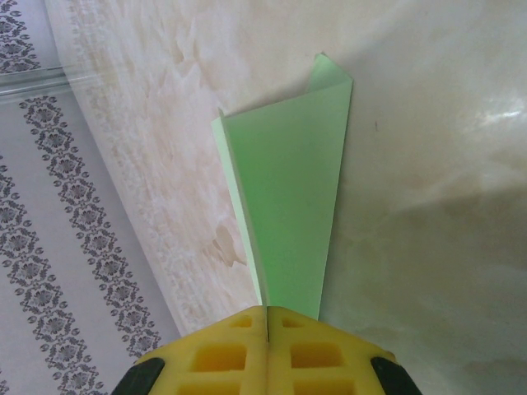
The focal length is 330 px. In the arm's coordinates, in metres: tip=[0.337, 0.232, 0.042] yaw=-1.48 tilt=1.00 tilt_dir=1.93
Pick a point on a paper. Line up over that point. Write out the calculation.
Paper: pixel (292, 197)
Spot straight below the gripper: (344, 274)
Gap right in the image ≈ -0.019 m
Gap up in the image ≈ 0.024 m
Image right, in the arm's axes = (cos(yaw), sin(yaw)) = (cos(-1.48), sin(-1.48)) = (0.091, -0.996)
Image up, in the arm's axes = (-sin(yaw), cos(yaw)) = (0.996, 0.091)
Move = gap right × image right + gap up × image up = -0.019 × (0.091, -0.996) + 0.024 × (0.996, 0.091) = (0.022, 0.021) m
Goal = tip + move = (0.337, 0.232) + (0.022, 0.021) = (0.359, 0.253) m
Distance to move = √(0.022² + 0.021²) = 0.030 m
Lined up already (within 0.02 m)? 0.030 ≥ 0.02, so no
